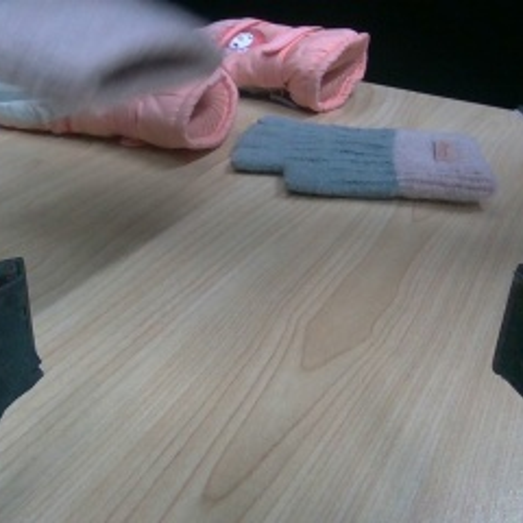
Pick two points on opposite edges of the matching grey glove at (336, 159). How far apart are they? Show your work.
Real size ≈ 15.5 cm
Edges: (234, 150), (492, 175)
Apparent size = √((492 − 234)² + (175 − 150)²) = 259 px
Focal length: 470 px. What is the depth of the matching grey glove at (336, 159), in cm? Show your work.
Distance from the camera = focal length × real size / apparent size = 470 × 15.5 / 259 = 28.1 cm
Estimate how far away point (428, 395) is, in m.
0.161
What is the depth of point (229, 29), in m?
0.436
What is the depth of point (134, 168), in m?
0.303
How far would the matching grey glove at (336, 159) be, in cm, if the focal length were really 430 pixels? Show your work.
Distance from the camera = focal length × real size / apparent size = 430 × 15.5 / 259 = 25.7 cm
